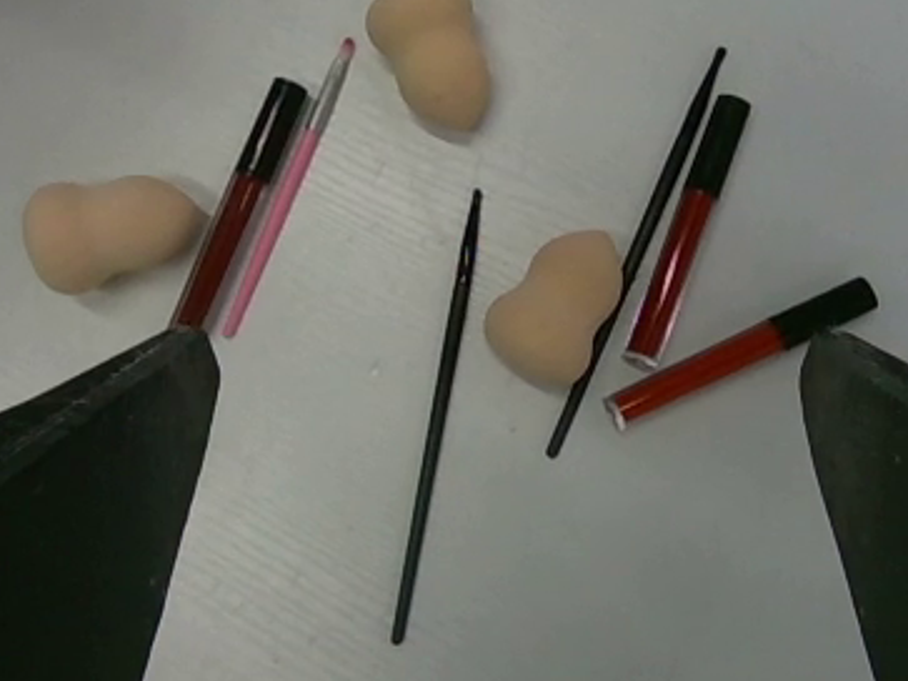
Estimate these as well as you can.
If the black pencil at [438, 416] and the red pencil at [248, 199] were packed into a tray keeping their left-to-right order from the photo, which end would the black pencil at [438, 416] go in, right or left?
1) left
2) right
2) right
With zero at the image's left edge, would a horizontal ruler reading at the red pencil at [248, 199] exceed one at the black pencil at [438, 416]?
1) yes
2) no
2) no
